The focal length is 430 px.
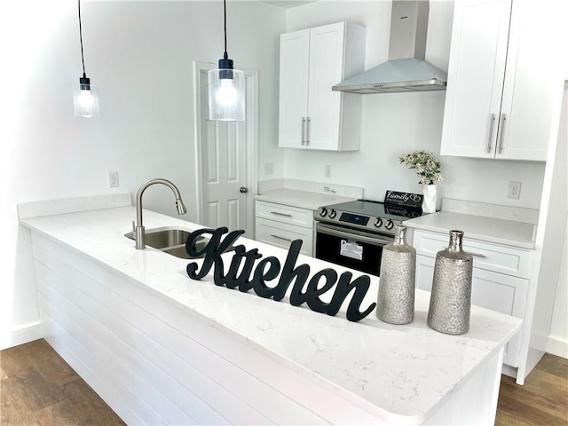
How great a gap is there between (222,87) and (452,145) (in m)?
1.83

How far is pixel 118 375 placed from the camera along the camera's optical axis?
7.16 feet

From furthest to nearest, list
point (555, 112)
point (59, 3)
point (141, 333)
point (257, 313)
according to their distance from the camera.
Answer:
point (59, 3)
point (555, 112)
point (141, 333)
point (257, 313)

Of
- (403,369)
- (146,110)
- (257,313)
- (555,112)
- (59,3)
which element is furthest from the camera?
(146,110)

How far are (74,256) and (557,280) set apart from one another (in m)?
3.10

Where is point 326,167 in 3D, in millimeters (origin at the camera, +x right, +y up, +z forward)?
(416, 451, 4277)

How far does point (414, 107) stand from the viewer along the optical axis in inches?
140

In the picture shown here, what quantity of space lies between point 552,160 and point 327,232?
1662 mm

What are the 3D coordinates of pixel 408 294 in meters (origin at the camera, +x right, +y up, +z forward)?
(0.38, -0.25, 1.32)

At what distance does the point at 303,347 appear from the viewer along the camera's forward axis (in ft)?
3.98

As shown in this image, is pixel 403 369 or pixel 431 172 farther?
pixel 431 172

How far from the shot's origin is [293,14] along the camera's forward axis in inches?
169

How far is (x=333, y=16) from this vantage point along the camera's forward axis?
13.1 ft

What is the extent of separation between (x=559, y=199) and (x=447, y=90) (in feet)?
3.30

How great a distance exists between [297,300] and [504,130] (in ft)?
6.71

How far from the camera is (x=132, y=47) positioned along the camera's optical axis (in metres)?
3.27

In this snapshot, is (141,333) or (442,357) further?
(141,333)

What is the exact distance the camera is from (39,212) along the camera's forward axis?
2953 mm

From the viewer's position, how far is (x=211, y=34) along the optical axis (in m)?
3.72

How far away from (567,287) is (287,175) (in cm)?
270

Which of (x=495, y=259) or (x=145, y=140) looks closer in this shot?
(x=495, y=259)

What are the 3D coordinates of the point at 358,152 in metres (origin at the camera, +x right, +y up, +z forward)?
(0.69, 0.56, 3.99)

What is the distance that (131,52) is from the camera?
3.27 metres
